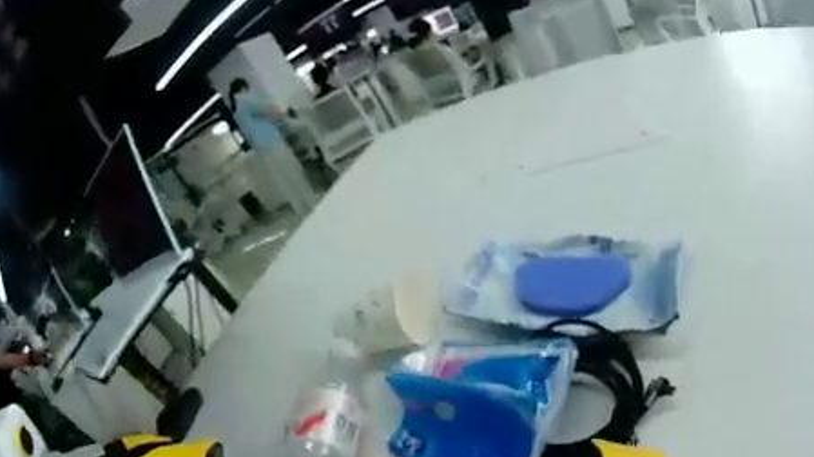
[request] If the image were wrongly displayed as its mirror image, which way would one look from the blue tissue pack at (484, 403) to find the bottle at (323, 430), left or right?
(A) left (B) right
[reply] B
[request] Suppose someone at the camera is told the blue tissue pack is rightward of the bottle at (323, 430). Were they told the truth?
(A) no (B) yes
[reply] B
